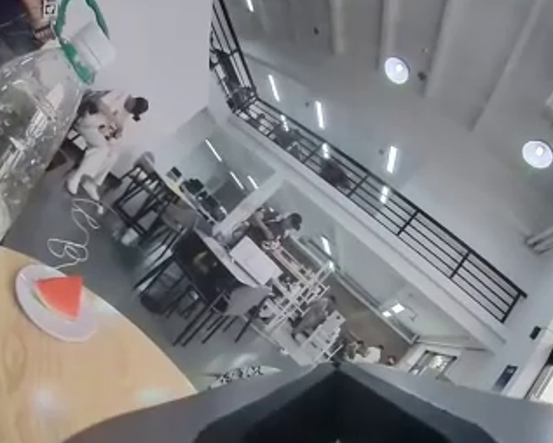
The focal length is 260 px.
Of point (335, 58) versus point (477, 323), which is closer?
point (477, 323)

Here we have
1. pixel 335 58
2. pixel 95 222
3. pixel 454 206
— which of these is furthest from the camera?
pixel 335 58

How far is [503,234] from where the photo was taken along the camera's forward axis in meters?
3.815

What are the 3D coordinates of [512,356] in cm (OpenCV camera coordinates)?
(368.6, 221.4, 285.8)

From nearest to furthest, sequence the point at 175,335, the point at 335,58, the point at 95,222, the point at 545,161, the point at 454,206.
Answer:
1. the point at 175,335
2. the point at 95,222
3. the point at 545,161
4. the point at 454,206
5. the point at 335,58

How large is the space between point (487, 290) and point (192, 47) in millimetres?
6197

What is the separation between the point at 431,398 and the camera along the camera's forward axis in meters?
0.061

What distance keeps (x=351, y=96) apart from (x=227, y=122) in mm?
2758

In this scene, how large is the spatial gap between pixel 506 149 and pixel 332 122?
362.1 centimetres

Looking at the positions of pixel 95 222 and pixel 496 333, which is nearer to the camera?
pixel 95 222

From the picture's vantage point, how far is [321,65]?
5.594 meters

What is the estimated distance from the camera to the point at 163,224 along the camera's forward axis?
124.59 inches

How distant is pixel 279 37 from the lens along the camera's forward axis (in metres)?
5.872

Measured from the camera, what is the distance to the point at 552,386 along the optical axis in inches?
86.93

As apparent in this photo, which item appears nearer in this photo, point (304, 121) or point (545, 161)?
point (545, 161)

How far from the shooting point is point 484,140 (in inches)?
159.49

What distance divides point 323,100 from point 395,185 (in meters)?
2.501

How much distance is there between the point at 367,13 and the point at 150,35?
3.910 m

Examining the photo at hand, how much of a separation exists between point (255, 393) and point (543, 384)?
16.631ft

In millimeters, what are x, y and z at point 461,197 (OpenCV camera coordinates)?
(3471, -496, 4215)

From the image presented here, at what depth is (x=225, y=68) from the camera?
5.388 meters

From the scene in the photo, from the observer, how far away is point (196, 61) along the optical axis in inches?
135.19

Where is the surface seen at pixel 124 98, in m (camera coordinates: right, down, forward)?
(-1.697, -1.329, 2.699)
